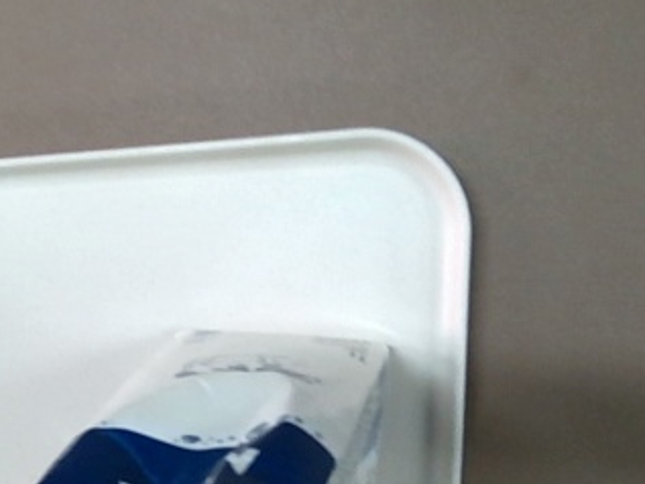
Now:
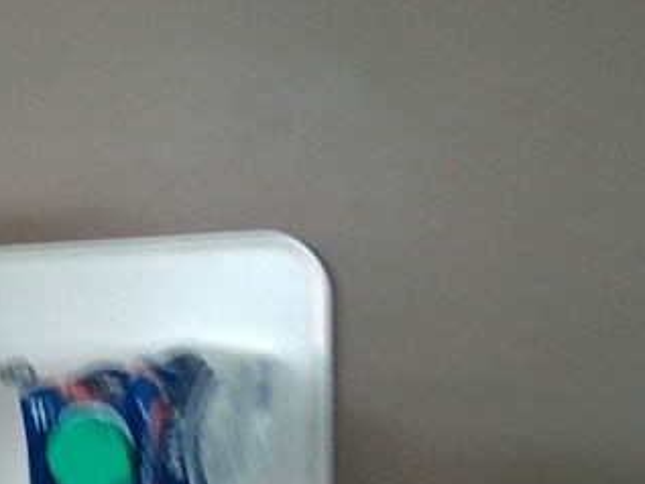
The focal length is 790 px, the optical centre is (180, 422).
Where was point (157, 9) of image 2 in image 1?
out of view
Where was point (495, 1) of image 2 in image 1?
out of view
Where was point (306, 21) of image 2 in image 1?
out of view
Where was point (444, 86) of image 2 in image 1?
out of view
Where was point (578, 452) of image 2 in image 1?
out of view
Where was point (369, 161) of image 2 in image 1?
out of view
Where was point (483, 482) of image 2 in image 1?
out of view
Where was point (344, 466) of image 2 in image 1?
out of view
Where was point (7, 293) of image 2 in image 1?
out of view
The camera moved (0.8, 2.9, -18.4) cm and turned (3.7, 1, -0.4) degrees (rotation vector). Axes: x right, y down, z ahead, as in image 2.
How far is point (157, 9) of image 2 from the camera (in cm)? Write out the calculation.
Same point in image 1: out of view, so can't triangulate
Estimated depth ≈ 45.3 cm
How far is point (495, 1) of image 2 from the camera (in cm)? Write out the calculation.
Same point in image 1: out of view, so can't triangulate
Estimated depth ≈ 40.0 cm
